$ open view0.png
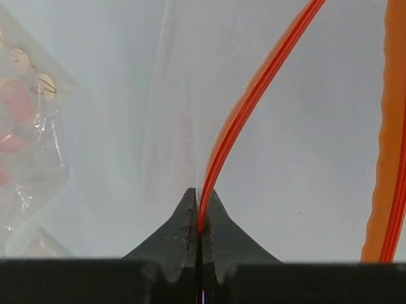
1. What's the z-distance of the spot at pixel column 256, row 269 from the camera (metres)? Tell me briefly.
About 0.033 meters.
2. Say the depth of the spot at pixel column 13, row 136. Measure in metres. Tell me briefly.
0.391 meters from the camera.
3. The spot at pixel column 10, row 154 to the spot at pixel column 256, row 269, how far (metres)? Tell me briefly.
Close to 0.418 meters.
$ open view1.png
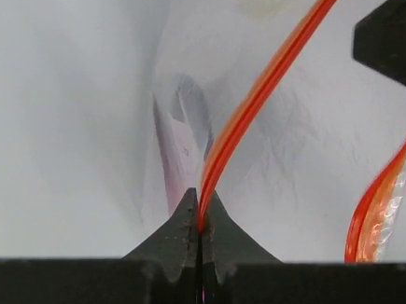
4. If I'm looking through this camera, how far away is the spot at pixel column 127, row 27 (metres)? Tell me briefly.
Maybe 0.346 meters.
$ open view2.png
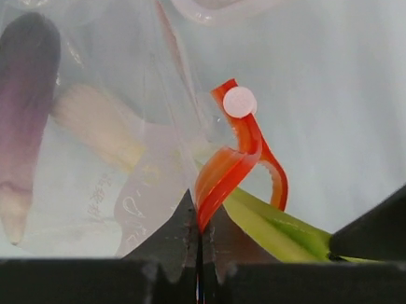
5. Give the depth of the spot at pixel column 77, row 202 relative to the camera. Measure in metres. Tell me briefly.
Around 0.352 meters.
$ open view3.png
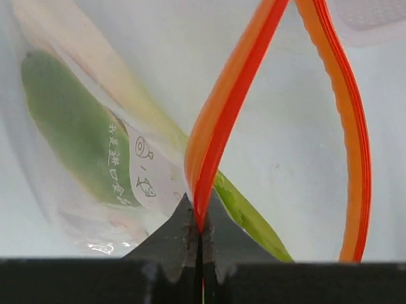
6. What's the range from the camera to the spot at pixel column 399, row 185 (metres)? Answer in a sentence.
The depth is 0.450 meters.
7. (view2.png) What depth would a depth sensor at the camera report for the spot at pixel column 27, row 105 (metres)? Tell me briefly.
About 0.303 meters from the camera.
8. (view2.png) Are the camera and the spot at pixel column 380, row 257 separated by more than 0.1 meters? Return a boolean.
true
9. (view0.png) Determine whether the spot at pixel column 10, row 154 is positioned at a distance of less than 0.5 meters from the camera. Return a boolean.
true
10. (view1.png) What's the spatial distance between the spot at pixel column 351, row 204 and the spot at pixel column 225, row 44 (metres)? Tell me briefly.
roughly 0.197 meters
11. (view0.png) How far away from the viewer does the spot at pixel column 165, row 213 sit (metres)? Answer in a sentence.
It's roughly 0.368 meters from the lens.
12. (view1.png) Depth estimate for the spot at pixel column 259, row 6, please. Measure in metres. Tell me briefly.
Looks like 0.341 meters.
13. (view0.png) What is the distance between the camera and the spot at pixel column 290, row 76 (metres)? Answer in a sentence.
The spot at pixel column 290, row 76 sits about 0.313 meters away.
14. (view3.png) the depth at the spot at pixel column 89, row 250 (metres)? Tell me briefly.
Around 0.364 meters.
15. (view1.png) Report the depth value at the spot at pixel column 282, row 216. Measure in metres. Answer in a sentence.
The depth is 0.355 meters.
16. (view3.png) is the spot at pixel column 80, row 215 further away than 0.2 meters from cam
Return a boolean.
true
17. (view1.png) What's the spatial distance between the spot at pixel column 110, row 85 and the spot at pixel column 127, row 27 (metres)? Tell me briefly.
About 0.057 meters.
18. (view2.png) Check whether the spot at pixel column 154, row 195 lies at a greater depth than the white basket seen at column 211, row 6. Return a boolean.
true
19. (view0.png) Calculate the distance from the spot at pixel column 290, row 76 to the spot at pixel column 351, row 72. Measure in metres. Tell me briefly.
~0.049 meters
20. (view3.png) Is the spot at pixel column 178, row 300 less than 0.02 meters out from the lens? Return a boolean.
false
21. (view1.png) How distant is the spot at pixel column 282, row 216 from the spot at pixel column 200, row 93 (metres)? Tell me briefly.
Estimated: 0.145 meters.
